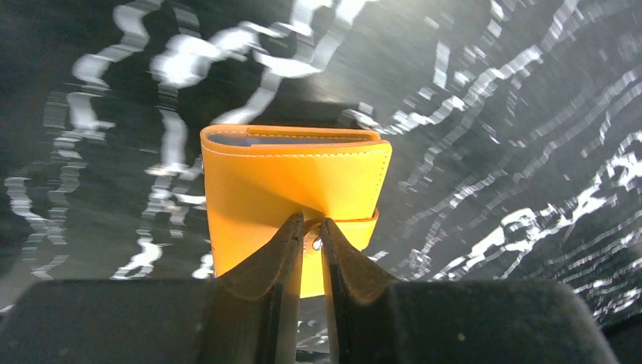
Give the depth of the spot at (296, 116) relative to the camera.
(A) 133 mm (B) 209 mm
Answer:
A
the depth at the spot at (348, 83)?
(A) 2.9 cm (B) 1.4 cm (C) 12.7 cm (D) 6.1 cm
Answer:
C
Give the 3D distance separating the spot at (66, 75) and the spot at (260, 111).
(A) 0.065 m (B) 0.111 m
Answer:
A
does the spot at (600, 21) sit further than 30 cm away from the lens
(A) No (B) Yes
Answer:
A
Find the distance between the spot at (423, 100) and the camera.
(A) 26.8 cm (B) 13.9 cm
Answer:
B
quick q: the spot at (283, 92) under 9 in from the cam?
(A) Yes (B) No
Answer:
A
